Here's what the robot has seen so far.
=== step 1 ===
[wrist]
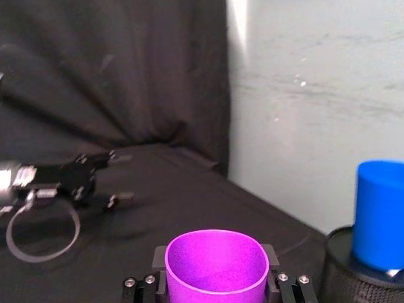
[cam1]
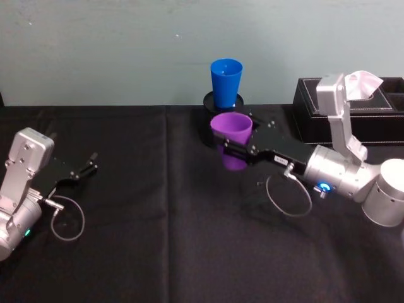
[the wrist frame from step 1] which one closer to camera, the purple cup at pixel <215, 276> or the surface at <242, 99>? purple cup at pixel <215, 276>
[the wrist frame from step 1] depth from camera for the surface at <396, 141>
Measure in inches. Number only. 24
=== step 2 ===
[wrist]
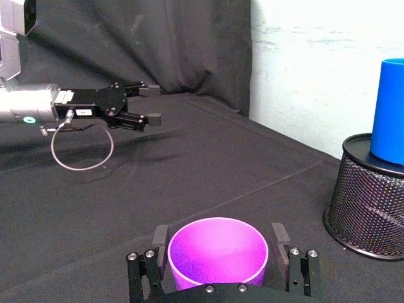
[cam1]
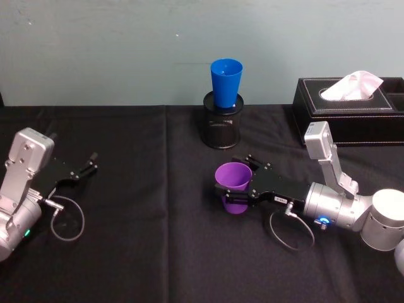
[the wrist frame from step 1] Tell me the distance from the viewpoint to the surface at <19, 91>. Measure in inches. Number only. 27
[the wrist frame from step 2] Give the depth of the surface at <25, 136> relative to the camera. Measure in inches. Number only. 22
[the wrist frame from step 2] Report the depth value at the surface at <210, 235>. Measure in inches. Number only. 7
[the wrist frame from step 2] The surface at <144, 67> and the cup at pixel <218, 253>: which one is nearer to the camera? cup at pixel <218, 253>
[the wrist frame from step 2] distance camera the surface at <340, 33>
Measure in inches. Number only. 25
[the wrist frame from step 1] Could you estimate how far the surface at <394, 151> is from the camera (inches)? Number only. 24
